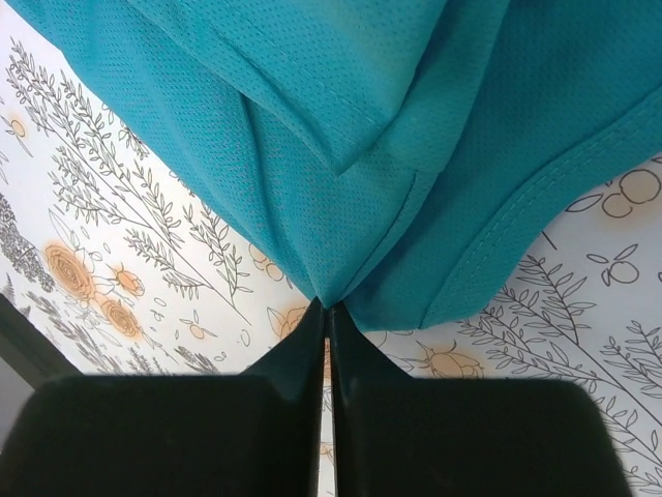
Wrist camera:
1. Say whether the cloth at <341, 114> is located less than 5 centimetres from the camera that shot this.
No
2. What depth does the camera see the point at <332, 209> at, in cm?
11.8 centimetres
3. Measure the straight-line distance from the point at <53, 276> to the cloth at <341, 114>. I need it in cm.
24.9 centimetres
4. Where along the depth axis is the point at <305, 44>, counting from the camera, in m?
0.087 metres
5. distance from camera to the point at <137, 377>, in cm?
3.4 centimetres
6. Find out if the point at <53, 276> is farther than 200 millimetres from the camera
Yes
